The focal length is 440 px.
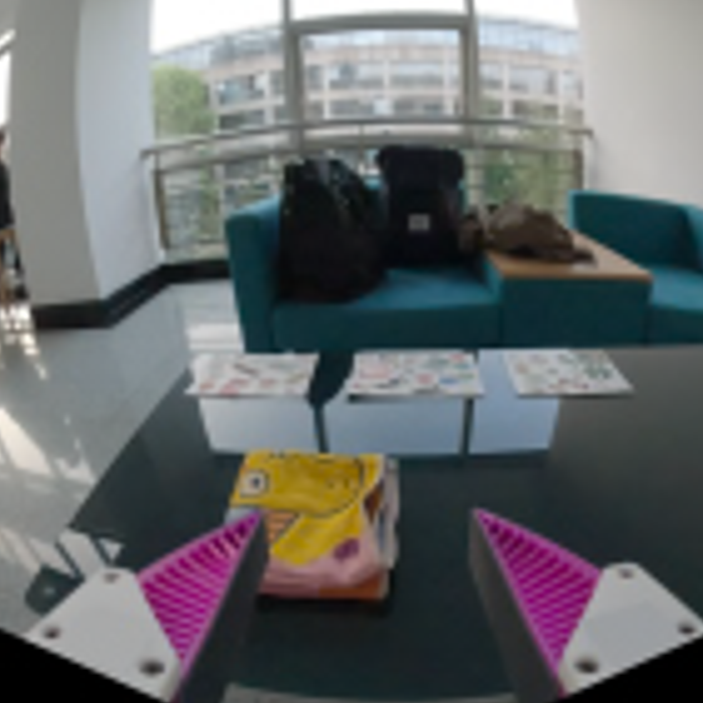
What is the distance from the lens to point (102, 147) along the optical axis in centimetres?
225.9

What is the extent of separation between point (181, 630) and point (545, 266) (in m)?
1.17

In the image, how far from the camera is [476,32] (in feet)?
7.62

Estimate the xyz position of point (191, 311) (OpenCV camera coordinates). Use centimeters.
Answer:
(-95.9, -23.9, 249.8)

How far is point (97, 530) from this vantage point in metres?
0.42

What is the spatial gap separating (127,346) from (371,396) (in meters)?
1.89

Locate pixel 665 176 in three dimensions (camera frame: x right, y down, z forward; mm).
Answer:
(1572, -875, 1624)

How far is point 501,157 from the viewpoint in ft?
8.71

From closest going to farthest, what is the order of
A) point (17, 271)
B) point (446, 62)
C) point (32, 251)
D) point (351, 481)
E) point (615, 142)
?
point (351, 481) → point (615, 142) → point (32, 251) → point (446, 62) → point (17, 271)

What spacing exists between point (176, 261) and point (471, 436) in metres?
3.00

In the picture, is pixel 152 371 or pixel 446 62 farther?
pixel 446 62

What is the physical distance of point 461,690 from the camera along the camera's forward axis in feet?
0.83

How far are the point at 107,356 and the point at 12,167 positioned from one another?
1.69 metres

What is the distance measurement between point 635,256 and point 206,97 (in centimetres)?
302.0

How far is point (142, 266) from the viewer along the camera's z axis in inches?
112.93

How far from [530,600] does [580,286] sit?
1.09 meters

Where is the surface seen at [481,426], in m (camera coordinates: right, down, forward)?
(0.176, 0.102, 0.572)

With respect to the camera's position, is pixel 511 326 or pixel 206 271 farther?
pixel 206 271

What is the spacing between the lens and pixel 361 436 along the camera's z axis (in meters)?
0.57

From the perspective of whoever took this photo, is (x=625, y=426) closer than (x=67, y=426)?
Yes

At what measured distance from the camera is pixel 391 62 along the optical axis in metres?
2.57

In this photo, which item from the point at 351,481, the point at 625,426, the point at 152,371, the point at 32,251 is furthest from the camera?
the point at 32,251

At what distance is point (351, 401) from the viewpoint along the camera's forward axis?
2.151 feet
